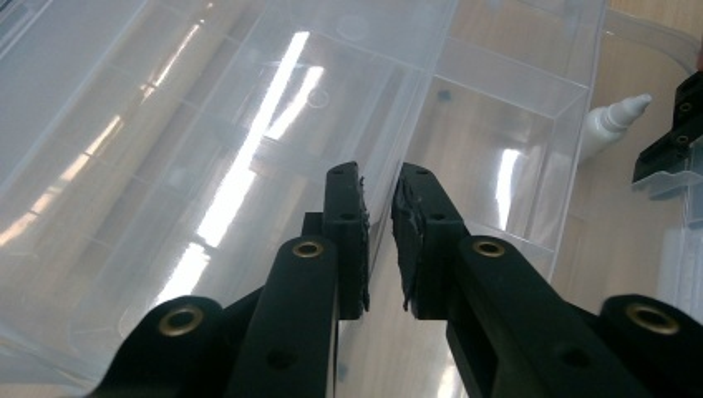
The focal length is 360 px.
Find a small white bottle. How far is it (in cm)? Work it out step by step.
Position in the image: (609, 120)
Edge pixels: (602, 108), (620, 138)
Size in pixels = √((620 - 602)² + (138 - 108)²) = 35 px
True size ≈ 2.6 cm
Distance = focal length × true size / size in pixels = 360 × 2.6 / 35 = 26.7 cm
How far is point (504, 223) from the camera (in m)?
0.301
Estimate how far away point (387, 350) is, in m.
0.266
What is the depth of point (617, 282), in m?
0.284
